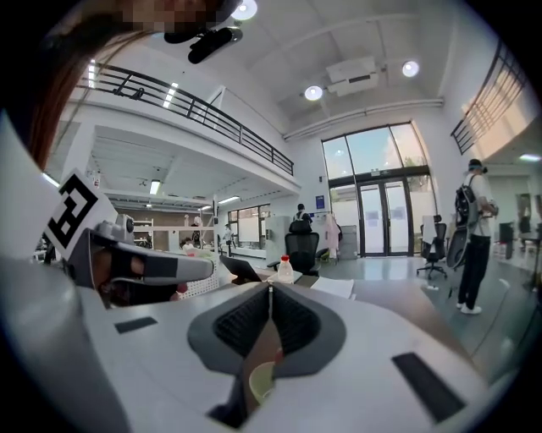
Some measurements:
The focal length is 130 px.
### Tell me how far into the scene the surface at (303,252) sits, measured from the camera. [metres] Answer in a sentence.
The distance from the camera to the surface at (303,252) is 1.6 metres.

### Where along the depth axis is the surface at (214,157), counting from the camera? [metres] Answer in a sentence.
The scene depth at the surface at (214,157) is 2.0 metres.

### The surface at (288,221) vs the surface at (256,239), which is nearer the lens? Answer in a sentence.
Looking at the surface at (288,221) and the surface at (256,239), what sits nearer the lens is the surface at (288,221).

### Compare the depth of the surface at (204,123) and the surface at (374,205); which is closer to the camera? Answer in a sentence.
Depth-wise, of the surface at (204,123) and the surface at (374,205), the nearer is the surface at (204,123).

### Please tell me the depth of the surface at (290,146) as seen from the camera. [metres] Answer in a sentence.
In this image, the depth of the surface at (290,146) is roughly 4.7 metres.

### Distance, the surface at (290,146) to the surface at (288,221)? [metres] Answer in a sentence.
From the surface at (290,146) to the surface at (288,221) it is 3.0 metres.

